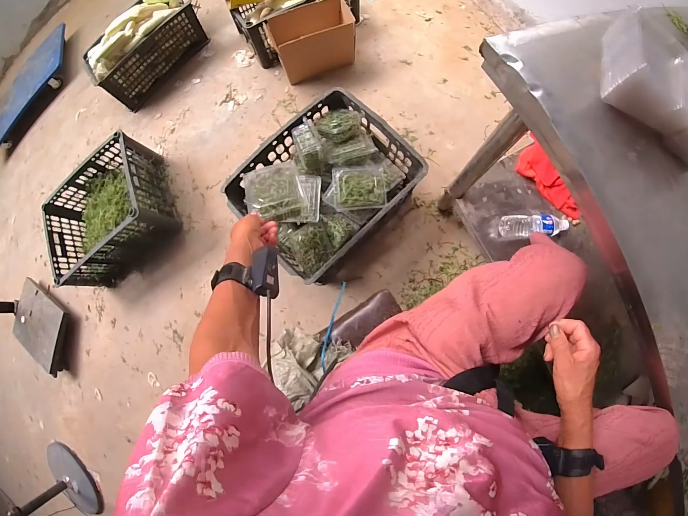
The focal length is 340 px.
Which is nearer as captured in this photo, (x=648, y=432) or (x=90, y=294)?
(x=648, y=432)

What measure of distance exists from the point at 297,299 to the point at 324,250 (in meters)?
0.24

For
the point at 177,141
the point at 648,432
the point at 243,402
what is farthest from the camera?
the point at 177,141

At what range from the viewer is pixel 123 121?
120.3 cm

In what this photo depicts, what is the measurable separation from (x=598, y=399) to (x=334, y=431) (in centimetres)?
116.7

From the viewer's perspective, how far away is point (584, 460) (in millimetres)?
269

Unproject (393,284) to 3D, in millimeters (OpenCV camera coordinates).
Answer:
(162, 85, 1101)

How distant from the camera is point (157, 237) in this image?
1126 millimetres

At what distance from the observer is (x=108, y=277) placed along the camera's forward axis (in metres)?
1.13

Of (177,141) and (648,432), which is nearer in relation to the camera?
(648,432)

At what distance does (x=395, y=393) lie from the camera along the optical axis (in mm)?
332

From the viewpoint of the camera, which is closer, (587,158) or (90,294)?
(587,158)

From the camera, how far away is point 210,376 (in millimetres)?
237

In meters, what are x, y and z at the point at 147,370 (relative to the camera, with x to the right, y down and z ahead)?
(-0.814, 0.436, 1.155)

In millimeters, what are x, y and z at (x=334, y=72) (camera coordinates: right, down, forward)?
(-56, -705, 1155)

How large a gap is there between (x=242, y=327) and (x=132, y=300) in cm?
111.0

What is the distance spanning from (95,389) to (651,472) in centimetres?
187.2

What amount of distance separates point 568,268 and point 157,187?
1.25 m

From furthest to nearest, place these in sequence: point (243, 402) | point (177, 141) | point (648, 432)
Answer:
point (177, 141) > point (648, 432) > point (243, 402)

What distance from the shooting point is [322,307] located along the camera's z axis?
1.10 metres

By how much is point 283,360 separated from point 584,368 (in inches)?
20.66

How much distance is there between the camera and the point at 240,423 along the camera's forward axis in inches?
7.96

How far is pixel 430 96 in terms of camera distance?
3.727 feet
